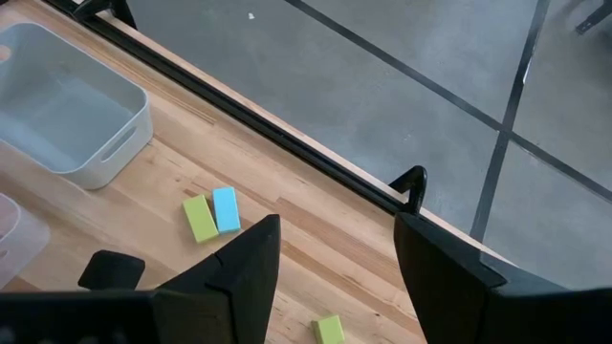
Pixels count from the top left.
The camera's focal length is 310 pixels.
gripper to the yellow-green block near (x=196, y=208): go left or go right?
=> left
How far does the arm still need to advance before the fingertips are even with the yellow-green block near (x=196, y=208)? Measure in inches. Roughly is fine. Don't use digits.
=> eleven inches
